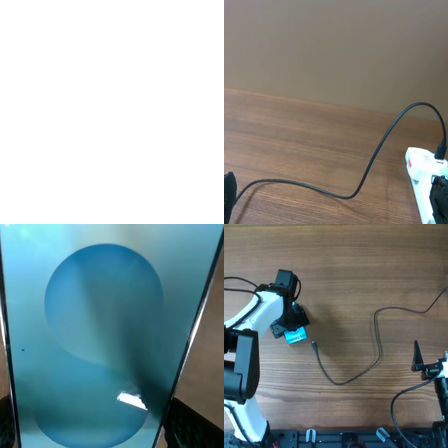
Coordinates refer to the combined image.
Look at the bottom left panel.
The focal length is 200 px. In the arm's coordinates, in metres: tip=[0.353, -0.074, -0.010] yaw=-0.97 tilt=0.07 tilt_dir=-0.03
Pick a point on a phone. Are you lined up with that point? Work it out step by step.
Phone: at (97, 330)
Spot straight below the gripper: (89, 408)
Offset right in the image ~ 0.002 m
Offset up in the image ~ 0.041 m
Image right, in the arm's axes = (cos(yaw), sin(yaw)) = (cos(-0.97), sin(-0.97)) = (0.565, -0.825)
Image up, in the arm's axes = (-sin(yaw), cos(yaw)) = (0.825, 0.565)
Move = offset right * image right + offset up * image up = 0.002 * (0.565, -0.825) + 0.041 * (0.825, 0.565) = (0.035, 0.022) m
New position = tip + move = (0.353, -0.074) + (0.035, 0.022) = (0.388, -0.052) m
Distance to move = sqrt(0.035**2 + 0.022**2) = 0.041 m
Lined up (within 0.02 m)? 0.041 >= 0.02, so no
